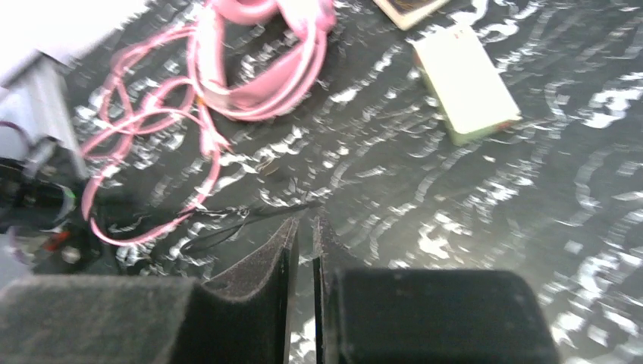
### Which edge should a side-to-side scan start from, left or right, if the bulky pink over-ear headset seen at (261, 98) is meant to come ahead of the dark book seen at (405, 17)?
Left

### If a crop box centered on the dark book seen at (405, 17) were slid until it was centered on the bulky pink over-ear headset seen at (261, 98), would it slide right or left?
Left

